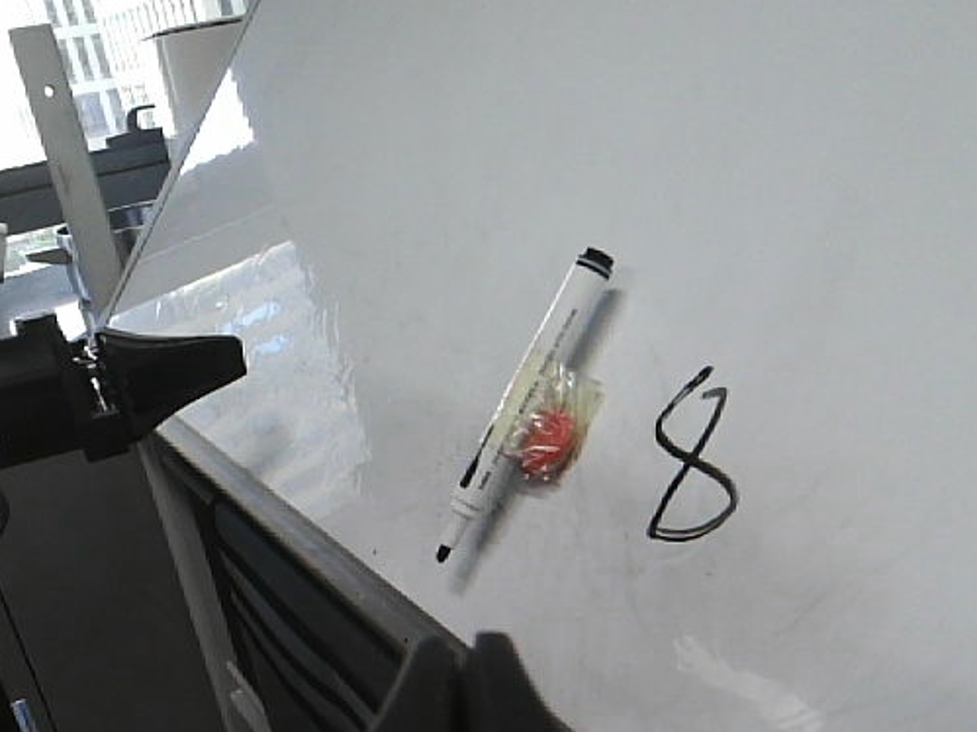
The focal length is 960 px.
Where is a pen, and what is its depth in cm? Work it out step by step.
Position in the image: (560, 329)
Edge pixels: (439, 562), (600, 253)
Size in the image = √((600 - 439)² + (562 - 253)²) = 348 px
True size ≈ 14.9 cm
Depth = focal length · true size / size in the image = 960 · 14.9 / 348 = 41.1 cm
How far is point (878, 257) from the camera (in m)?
0.301
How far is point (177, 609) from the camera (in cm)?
93.7
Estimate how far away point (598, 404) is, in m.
0.378
